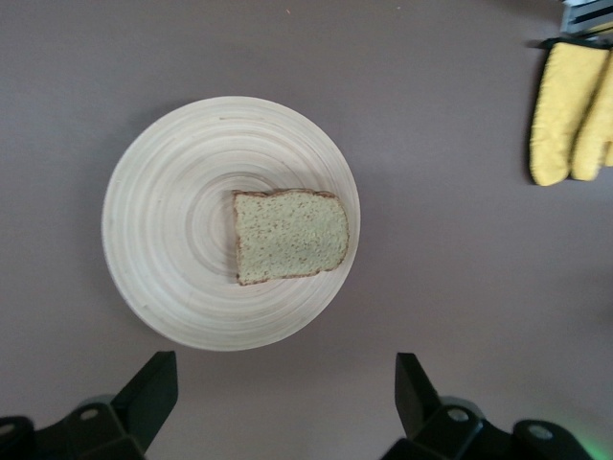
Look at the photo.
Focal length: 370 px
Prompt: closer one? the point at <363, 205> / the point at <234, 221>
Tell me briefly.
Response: The point at <234, 221>, I think.

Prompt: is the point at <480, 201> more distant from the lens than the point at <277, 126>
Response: Yep

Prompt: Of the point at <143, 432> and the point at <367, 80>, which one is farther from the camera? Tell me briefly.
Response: It's the point at <367, 80>.

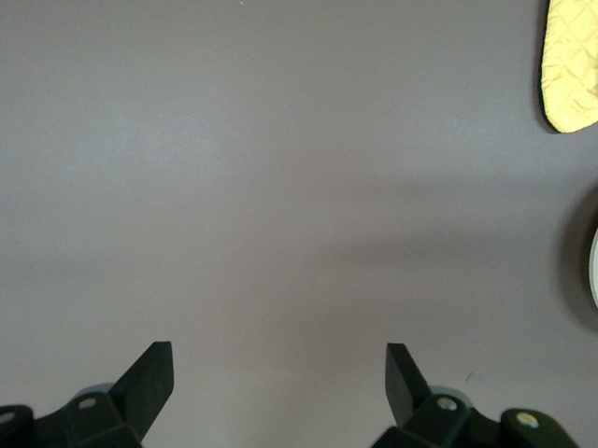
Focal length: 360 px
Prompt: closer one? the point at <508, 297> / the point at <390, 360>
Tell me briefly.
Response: The point at <390, 360>, I think.

